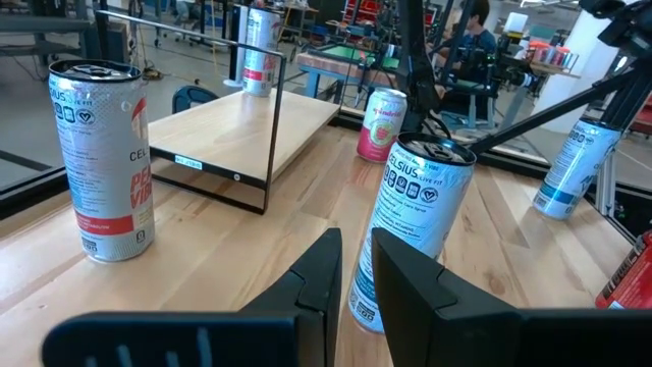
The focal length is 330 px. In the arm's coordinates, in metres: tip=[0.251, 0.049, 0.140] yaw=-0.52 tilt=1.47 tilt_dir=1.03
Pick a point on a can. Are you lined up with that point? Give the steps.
Can: at (411, 230)
Spot straight below the gripper: below the picture
Error right in the picture ≈ 0.055 m
Error up in the picture ≈ 0.095 m
Picture right, in the arm's axes = (cos(yaw), sin(yaw)) = (cos(-0.52), sin(-0.52)) = (0.868, -0.497)
Picture up, in the arm's axes = (-sin(yaw), cos(yaw)) = (0.497, 0.868)
Move = error right * picture right + error up * picture up = 0.055 * (0.868, -0.497) + 0.095 * (0.497, 0.868) = (0.095, 0.055) m
Goal = tip + move = (0.251, 0.049) + (0.095, 0.055) = (0.346, 0.104) m
Distance to move = sqrt(0.095^2 + 0.055^2) = 0.110 m
Lined up (within 0.02 m)? 0.110 >= 0.02, so no
